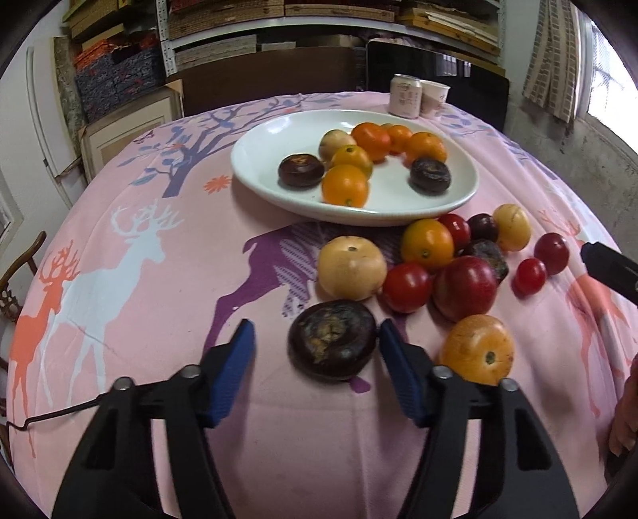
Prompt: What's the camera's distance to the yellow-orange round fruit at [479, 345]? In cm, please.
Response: That's 9.4 cm.

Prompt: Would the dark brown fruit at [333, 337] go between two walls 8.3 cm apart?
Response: Yes.

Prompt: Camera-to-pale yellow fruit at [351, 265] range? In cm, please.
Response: About 12.7 cm from the camera.

